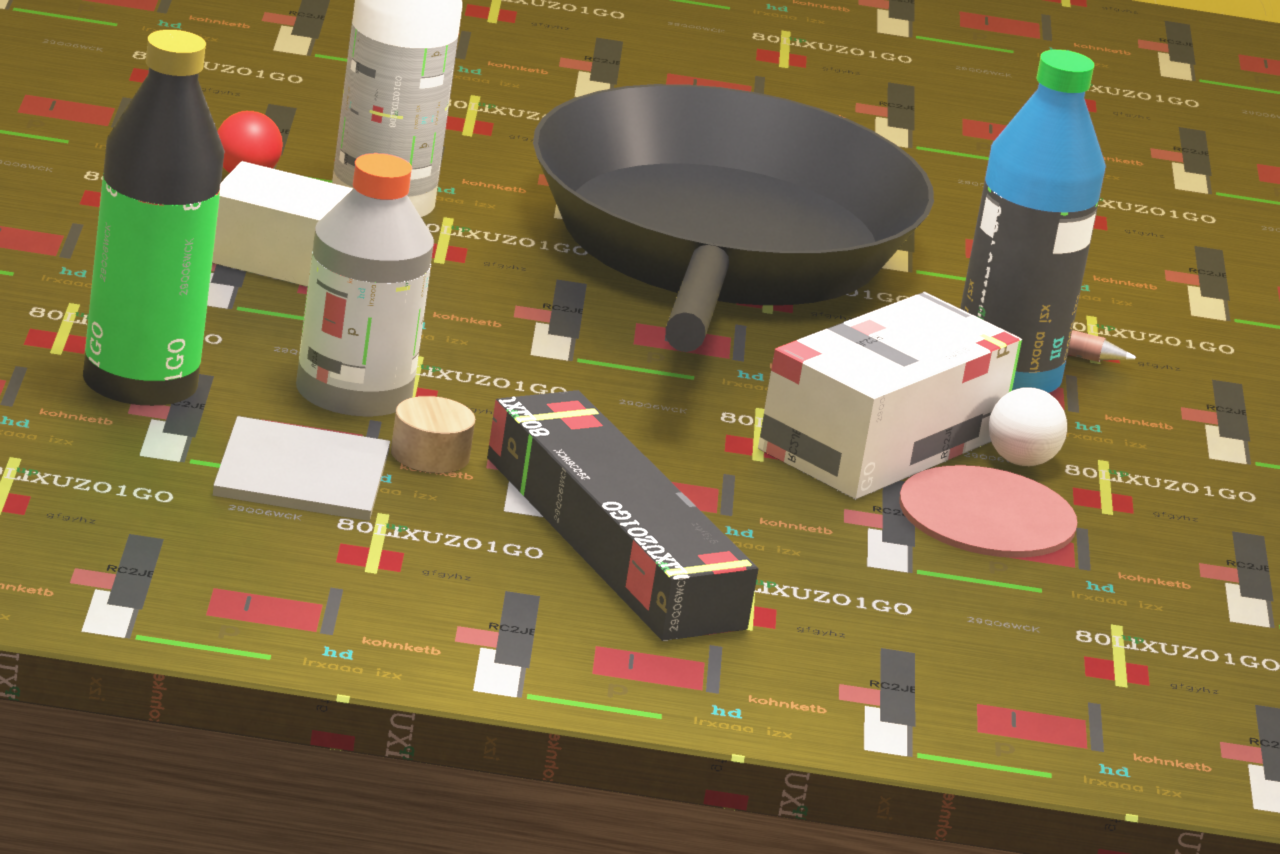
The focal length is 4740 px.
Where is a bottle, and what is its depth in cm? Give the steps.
Pixel: (1038, 221)
Edges: (1012, 334), (1069, 51)
Size in pixels = sqrt((1069 - 1012)^2 + (334 - 51)^2) = 289 px
Actual size ≈ 16.3 cm
Distance = focal length * actual size / size in pixels = 4740 * 16.3 / 289 = 267.3 cm
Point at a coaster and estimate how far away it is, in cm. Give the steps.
Pixel: (988, 511)
Edges: (900, 494), (1075, 529)
Size in pixels = sqrt((1075 - 900)^2 + (529 - 494)^2) = 178 px
Actual size ≈ 9.6 cm
Distance = focal length * actual size / size in pixels = 4740 * 9.6 / 178 = 255.6 cm
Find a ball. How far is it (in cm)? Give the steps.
Pixel: (250, 140)
Edges: (247, 111), (252, 163)
Size in pixels = sqrt((252 - 247)^2 + (163 - 111)^2) = 52 px
Actual size ≈ 3.2 cm
Distance = focal length * actual size / size in pixels = 4740 * 3.2 / 52 = 291.7 cm
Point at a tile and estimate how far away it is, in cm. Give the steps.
Pixel: (302, 468)
Edges: (224, 455), (379, 480)
Size in pixels = sqrt((379 - 224)^2 + (480 - 455)^2) = 157 px
Actual size ≈ 8.2 cm
Distance = focal length * actual size / size in pixels = 4740 * 8.2 / 157 = 247.6 cm
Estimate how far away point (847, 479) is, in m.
2.54
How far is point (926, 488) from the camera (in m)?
2.55
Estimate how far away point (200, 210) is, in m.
2.48
